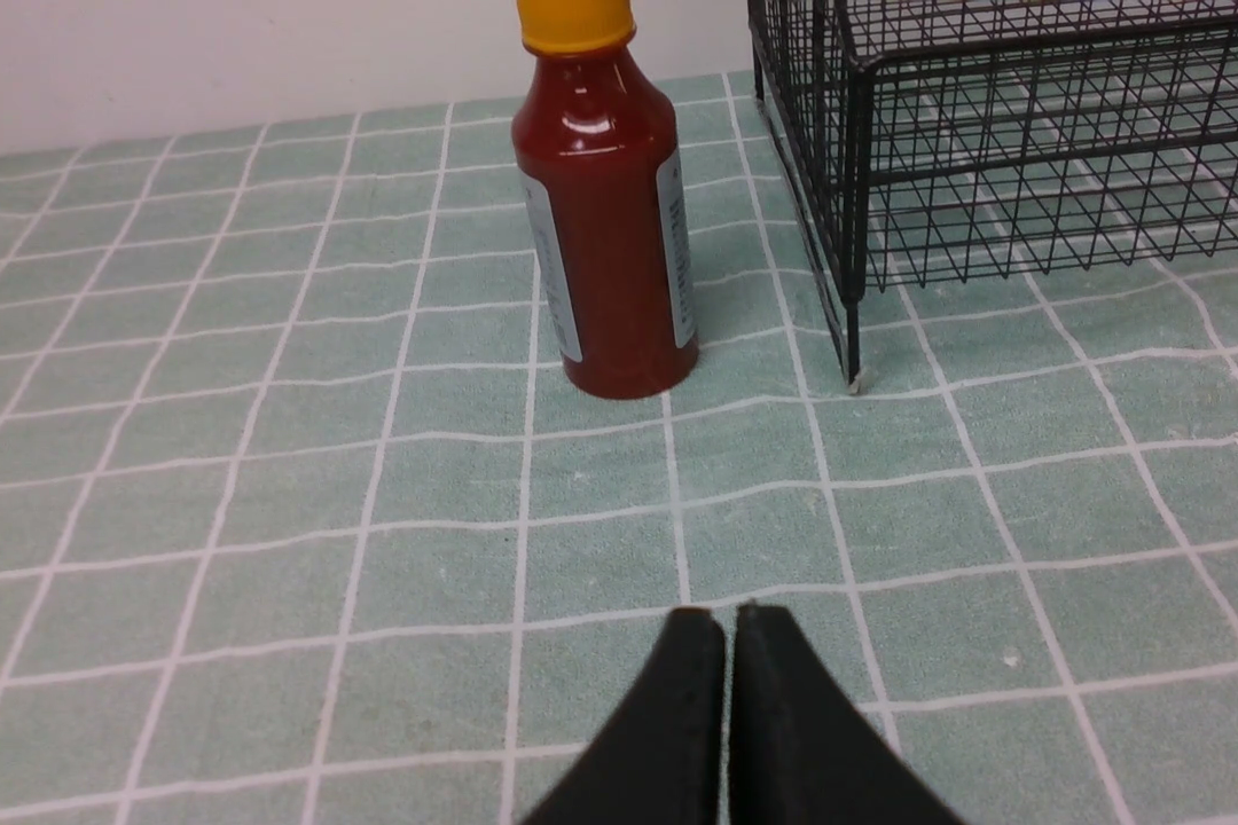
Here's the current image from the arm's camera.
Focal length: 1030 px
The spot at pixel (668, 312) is 1.2 inches above the table.
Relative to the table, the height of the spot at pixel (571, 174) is 3.4 inches.
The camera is 9.2 inches above the table.
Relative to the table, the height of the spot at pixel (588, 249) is 2.4 inches.
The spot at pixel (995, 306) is 0.0 inches above the table.
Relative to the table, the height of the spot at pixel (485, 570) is 0.0 inches.
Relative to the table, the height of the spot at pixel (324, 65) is 1.0 inches.
